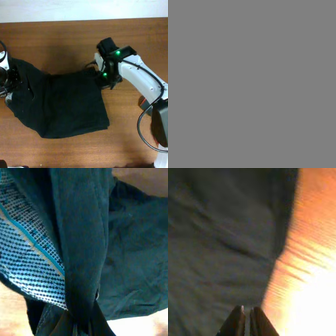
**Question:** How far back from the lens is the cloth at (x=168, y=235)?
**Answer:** 7.4 in

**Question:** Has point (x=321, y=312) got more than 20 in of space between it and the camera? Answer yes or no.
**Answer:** No

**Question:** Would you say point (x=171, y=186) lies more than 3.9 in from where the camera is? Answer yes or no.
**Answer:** Yes

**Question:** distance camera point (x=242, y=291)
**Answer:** 7.5 in

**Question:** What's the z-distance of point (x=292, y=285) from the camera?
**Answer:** 7.0 in

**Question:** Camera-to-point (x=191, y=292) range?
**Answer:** 8.1 in

